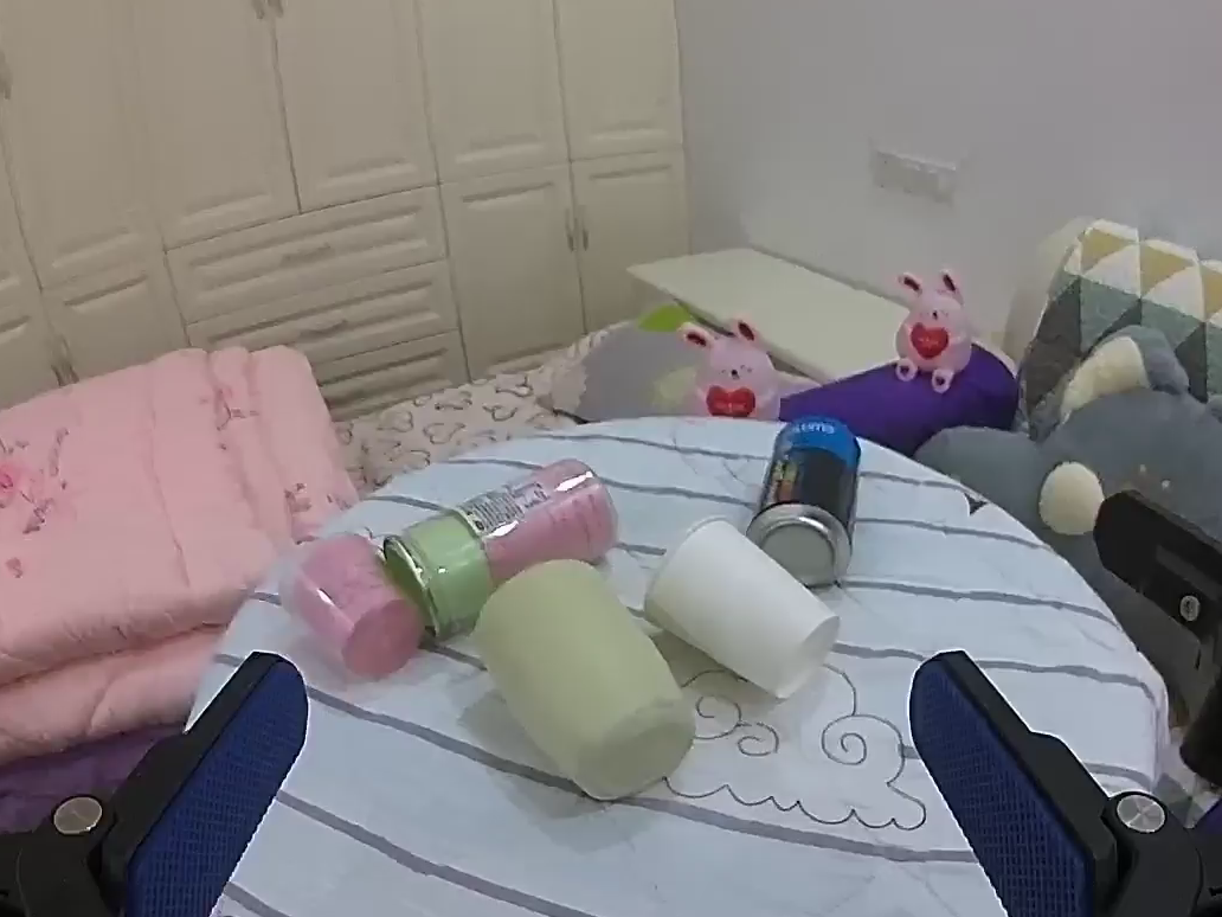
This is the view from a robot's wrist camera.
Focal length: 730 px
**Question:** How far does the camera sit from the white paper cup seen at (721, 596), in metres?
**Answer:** 0.361

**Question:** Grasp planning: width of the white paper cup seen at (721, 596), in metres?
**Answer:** 0.059

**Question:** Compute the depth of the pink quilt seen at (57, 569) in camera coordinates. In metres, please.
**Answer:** 0.731

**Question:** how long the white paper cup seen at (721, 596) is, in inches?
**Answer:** 3.8

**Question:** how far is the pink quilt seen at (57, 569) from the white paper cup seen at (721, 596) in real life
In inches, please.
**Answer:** 33.2

